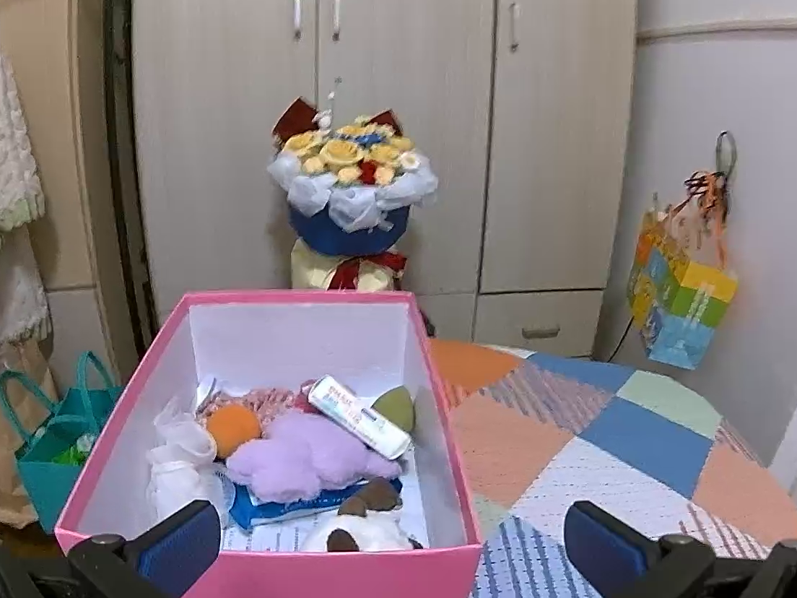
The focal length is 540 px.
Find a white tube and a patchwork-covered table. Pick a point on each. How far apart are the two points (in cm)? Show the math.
White tube: at (359, 415), depth ≈ 38.4 cm
Patchwork-covered table: at (634, 455), depth ≈ 45.4 cm
Offset across the image ≈ 25.0 cm
Depth offset = 45.4 - 38.4 = 7.0 cm
Straight-line distance = sqrt(offset across the image^2 + depth offset^2) = sqrt(25.0^2 + 7.0^2) = 26.0 cm
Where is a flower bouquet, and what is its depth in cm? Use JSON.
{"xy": [356, 180], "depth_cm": 75.4}
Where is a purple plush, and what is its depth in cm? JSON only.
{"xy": [309, 462], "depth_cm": 35.3}
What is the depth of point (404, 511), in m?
0.385
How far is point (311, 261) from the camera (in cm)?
89.1
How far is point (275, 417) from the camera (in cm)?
39.7
